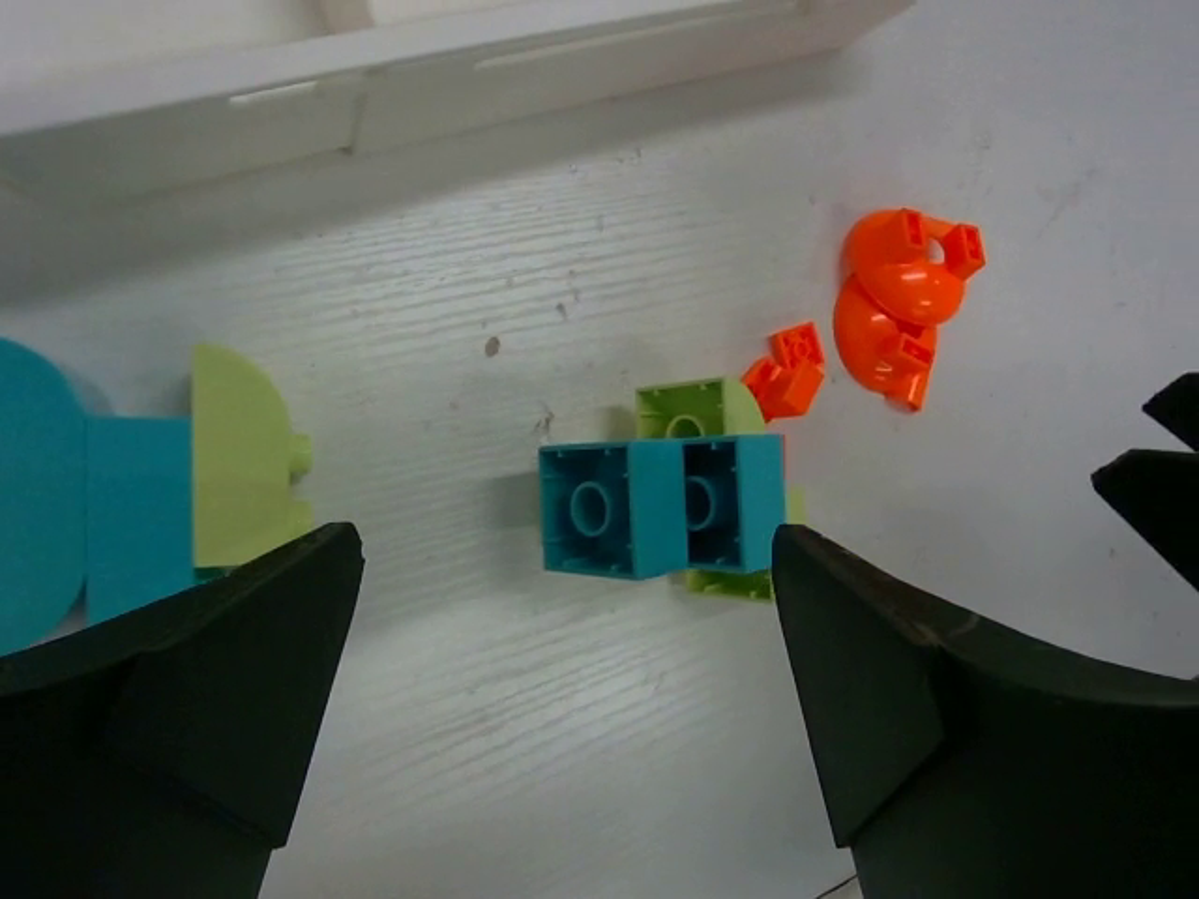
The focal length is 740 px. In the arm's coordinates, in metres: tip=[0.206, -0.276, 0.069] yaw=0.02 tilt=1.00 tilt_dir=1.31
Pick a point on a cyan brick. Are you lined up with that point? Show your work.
Cyan brick: at (626, 510)
Going straight down, the gripper lands at: (494, 530)
Gap right in the picture ≈ 0.018 m
Gap up in the picture ≈ 0.006 m
Picture right, in the arm's axes = (cos(yaw), sin(yaw)) = (cos(0.02), sin(0.02)) = (1.000, 0.020)
Picture up, in the arm's axes = (-sin(yaw), cos(yaw)) = (-0.020, 1.000)
Move = gap right × picture right + gap up × picture up = 0.018 × (1.000, 0.020) + 0.006 × (-0.020, 1.000) = (0.018, 0.006) m
New position = tip + move = (0.206, -0.276) + (0.018, 0.006) = (0.224, -0.270) m
Distance to move = √(0.018² + 0.006²) = 0.019 m
Lined up (within 0.02 m)? 0.019 < 0.02, so yes
